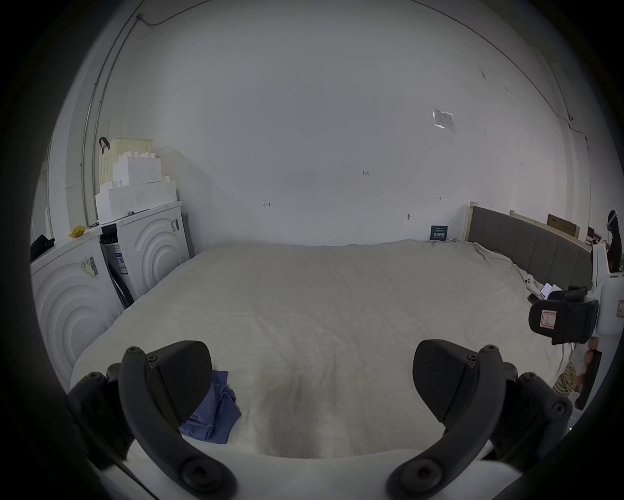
### how far away is pixel (285,154) from pixel (419,148)
I need it in mm.
923 mm.

### Does pixel (285,154) fall at a range of less than 2500 mm from the camera? Yes or no?
Yes.

### Which object lies further away from the lens, pixel (203,130) or pixel (366,269)?
Pixel (203,130).

### Does pixel (419,148) or pixel (200,328) sit farther from the camera?
Pixel (419,148).

### What's the distance to pixel (240,378) from the camera position? I need it in mm.
325 mm.

